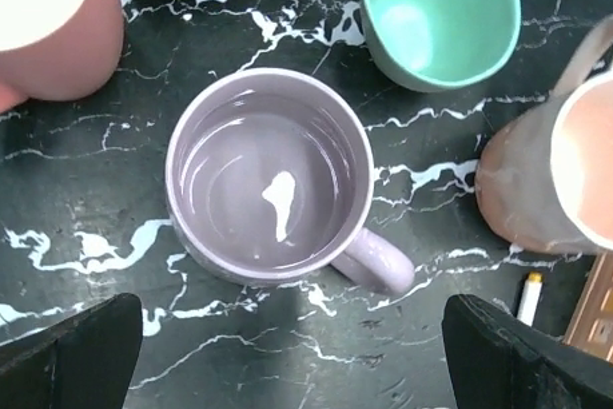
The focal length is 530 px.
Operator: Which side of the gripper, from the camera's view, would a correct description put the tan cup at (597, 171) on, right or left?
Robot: Right.
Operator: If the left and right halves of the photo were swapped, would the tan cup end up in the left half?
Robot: Yes.
